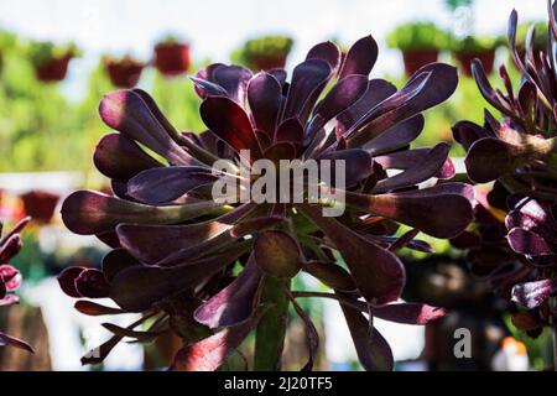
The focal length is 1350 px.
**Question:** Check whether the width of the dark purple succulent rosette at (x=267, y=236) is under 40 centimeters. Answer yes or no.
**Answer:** yes

